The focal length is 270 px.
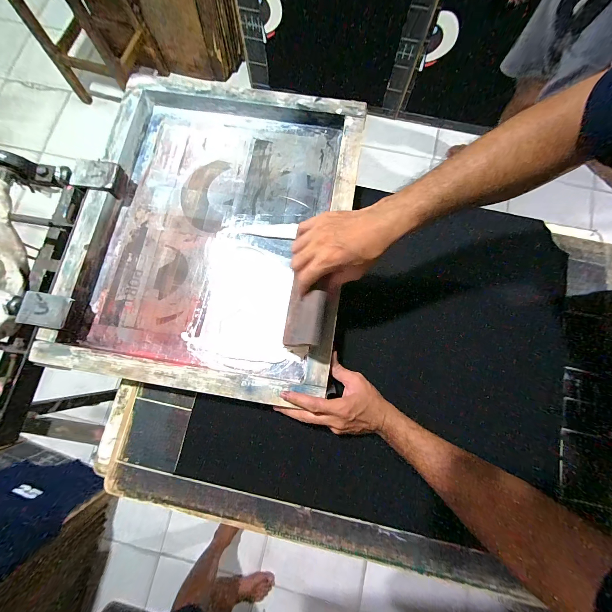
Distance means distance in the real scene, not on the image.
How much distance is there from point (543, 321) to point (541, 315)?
1.1cm

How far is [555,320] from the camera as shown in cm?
48.2

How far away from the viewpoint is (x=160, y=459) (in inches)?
16.96

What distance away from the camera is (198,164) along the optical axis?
0.533 meters

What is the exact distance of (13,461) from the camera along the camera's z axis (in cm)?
100.7

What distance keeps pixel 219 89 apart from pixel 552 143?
0.548m

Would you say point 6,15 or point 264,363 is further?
point 6,15

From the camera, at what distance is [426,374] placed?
1.802ft

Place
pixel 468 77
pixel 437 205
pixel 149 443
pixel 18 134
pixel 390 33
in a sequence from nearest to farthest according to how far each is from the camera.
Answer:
pixel 437 205 < pixel 149 443 < pixel 390 33 < pixel 468 77 < pixel 18 134

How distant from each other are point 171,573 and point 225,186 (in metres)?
1.452

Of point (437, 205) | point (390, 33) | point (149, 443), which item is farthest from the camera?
point (390, 33)

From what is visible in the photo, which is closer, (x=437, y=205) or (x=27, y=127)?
(x=437, y=205)

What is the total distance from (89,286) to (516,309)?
0.782 meters

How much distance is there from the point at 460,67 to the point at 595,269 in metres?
1.208

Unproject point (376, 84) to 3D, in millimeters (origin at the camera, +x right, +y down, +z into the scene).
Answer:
(336, -1056, 1275)

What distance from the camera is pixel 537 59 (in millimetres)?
841

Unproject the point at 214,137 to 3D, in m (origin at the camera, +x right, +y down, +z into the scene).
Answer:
(-0.185, -0.342, 0.543)

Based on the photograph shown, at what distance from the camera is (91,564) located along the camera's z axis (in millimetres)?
1035

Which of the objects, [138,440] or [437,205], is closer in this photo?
[437,205]

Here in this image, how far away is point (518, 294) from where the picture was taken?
1.689ft

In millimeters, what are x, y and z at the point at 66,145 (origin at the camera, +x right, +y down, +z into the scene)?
(-1324, -887, 1480)

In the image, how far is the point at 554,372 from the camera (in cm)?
46.6

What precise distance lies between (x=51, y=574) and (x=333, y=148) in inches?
64.34
